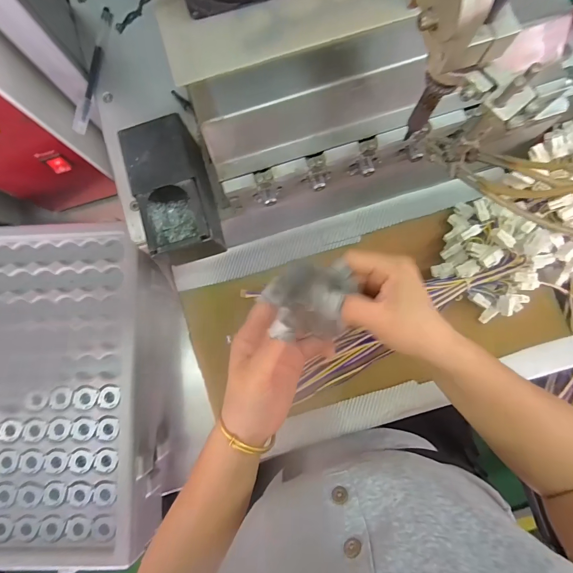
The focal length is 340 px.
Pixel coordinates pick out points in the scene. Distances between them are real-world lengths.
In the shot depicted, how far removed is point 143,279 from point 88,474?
23.7 cm

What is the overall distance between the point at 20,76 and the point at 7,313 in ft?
0.920

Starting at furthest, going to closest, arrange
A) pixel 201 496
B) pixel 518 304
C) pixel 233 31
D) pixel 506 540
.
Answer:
pixel 518 304
pixel 201 496
pixel 233 31
pixel 506 540

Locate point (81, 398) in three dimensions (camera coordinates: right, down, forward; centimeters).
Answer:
(-24.7, 13.4, 40.3)

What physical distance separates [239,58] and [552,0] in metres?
0.246

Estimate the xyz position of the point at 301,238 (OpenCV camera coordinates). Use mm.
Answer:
(20, -65, 446)

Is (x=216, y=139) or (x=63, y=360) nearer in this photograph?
(x=216, y=139)

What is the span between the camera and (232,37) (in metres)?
0.258

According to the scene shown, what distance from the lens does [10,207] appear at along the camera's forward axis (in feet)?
1.610

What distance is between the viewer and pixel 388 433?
466 millimetres

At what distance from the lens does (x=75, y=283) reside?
1.405 ft

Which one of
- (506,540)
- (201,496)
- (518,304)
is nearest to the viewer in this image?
(506,540)

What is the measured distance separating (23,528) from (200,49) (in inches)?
21.29

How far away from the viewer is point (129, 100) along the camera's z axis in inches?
14.31

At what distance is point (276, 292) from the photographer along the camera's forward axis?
0.276m

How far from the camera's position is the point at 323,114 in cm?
34.9

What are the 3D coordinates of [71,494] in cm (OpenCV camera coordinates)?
(-25.2, 24.3, 39.4)

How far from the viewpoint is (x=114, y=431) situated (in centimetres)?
39.9

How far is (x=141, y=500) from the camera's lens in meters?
0.398

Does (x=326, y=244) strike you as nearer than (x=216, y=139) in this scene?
No

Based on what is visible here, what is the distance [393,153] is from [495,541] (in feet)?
0.924

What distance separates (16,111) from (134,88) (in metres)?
0.117

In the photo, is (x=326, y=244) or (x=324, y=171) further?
(x=326, y=244)
